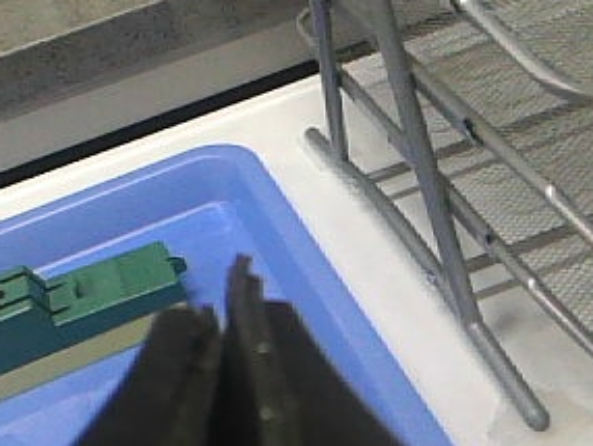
Q: If you measured straight from the green block at (x=65, y=314) to the spot at pixel (x=94, y=3) with a ruler, what would you get (cm)?
A: 26.5 centimetres
Q: Give me the depth of the green block at (x=65, y=314). (Unit: cm)
A: 51.7 centimetres
Q: Give the depth of the spot at pixel (x=94, y=3) relative to the camera. (Unit: cm)
A: 69.1 centimetres
